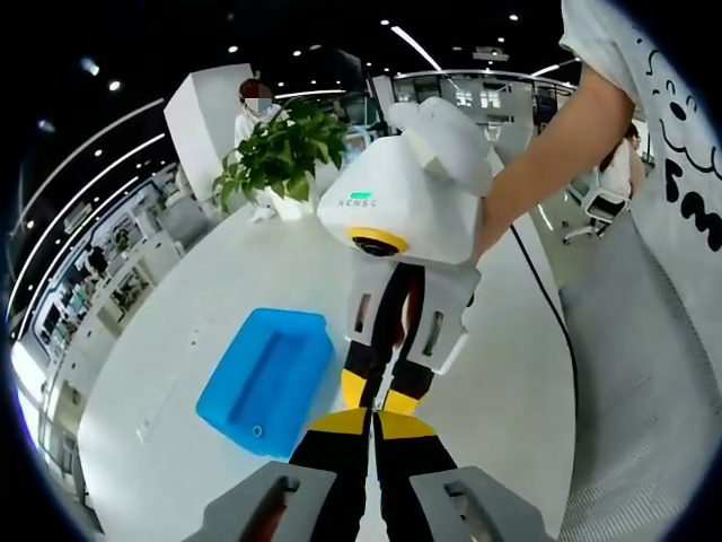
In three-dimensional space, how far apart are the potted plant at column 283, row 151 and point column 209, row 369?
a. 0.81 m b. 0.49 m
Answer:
b. 0.49 m
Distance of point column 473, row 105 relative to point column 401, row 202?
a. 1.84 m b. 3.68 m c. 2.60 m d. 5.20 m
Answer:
d. 5.20 m
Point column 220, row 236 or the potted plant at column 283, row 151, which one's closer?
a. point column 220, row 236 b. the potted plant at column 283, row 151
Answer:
b. the potted plant at column 283, row 151
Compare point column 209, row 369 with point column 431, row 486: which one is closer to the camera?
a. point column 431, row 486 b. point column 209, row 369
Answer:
a. point column 431, row 486
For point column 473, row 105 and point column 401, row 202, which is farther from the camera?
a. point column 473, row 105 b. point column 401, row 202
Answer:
a. point column 473, row 105
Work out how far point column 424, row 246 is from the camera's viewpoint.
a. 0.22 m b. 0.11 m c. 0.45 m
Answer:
b. 0.11 m
